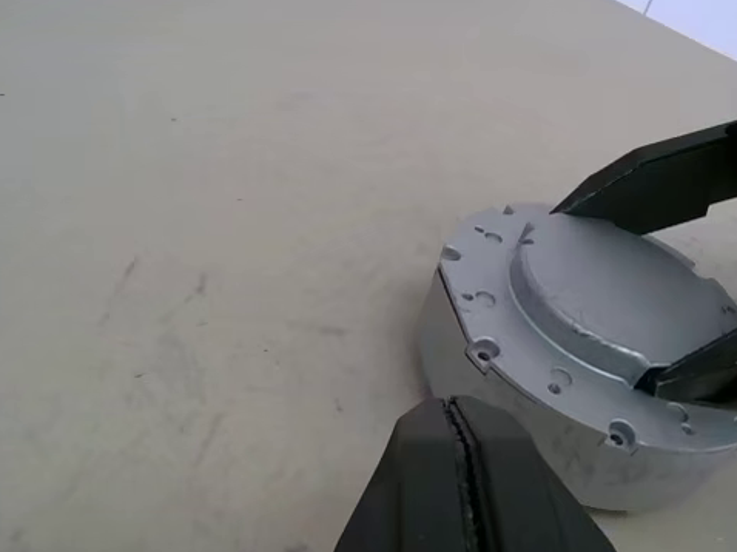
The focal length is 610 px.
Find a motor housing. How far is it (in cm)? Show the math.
Location: (588, 383)
Edge pixels: (446, 243), (731, 452)
Size in the image = sqrt((731 - 446)**2 + (452 - 243)**2) = 353 px
True size ~ 8.5 cm
Depth = focal length * true size / size in the image = 610 * 8.5 / 353 = 14.7 cm
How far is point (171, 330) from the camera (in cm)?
16.8
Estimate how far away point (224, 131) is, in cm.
24.8
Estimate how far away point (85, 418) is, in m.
0.14
